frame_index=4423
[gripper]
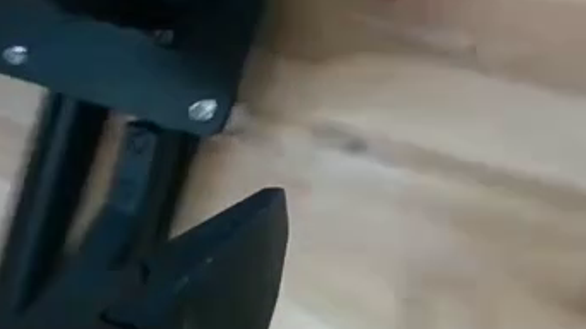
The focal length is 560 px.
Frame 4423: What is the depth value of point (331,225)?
Roughly 22.8 centimeters.

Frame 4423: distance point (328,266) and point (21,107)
Roughly 18.5 centimeters.

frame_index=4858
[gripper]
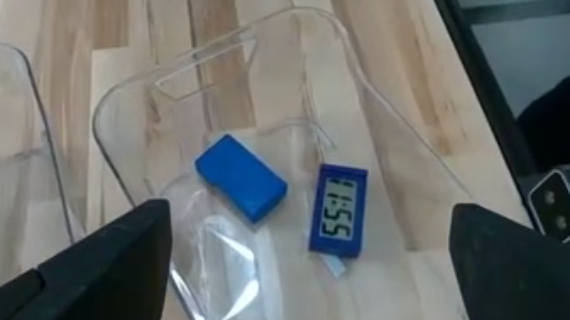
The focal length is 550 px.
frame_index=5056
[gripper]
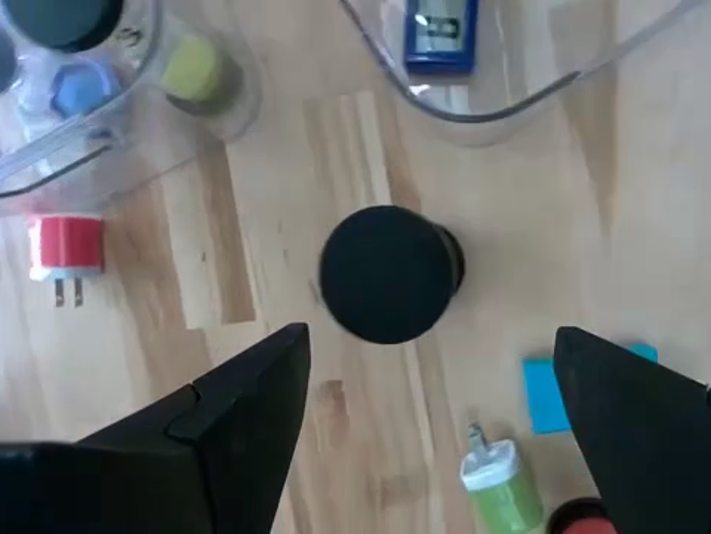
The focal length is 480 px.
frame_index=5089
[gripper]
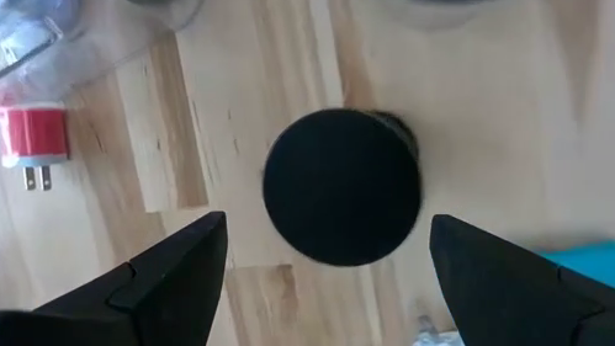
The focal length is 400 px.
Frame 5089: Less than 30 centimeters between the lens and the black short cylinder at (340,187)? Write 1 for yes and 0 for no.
1

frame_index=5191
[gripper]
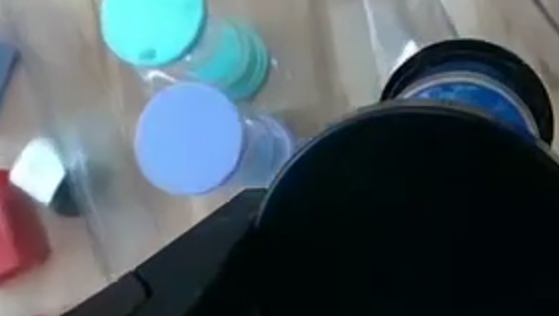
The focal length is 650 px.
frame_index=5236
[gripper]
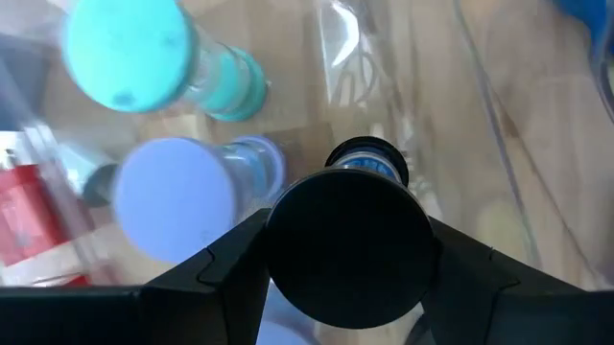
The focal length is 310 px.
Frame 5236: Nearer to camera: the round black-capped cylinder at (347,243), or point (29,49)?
The round black-capped cylinder at (347,243).

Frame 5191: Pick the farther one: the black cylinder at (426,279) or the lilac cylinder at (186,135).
The lilac cylinder.

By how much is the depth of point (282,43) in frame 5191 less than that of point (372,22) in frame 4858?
14.3 centimeters.

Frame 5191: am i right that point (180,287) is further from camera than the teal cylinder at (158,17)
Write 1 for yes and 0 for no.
0

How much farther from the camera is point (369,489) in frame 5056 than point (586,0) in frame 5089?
9.0 centimeters.

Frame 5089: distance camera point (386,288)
Roughly 21.7 centimeters.

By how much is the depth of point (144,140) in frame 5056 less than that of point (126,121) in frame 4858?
15.2 centimeters.

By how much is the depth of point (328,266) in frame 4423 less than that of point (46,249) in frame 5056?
4.7 centimeters.

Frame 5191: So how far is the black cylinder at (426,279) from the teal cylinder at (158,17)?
Roughly 20.7 centimeters.

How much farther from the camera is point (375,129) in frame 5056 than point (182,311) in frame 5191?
18.6 centimeters.

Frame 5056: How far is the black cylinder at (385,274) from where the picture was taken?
Roughly 15.7 centimeters.

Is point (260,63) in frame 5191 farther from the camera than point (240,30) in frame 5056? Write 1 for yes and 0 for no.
1

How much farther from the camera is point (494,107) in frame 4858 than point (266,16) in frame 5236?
25.9 centimeters.

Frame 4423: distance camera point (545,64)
Roughly 18.9 centimeters.

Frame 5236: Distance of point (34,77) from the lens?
Roughly 20.6 centimeters.

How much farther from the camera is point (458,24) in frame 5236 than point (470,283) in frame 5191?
10.0 centimeters.

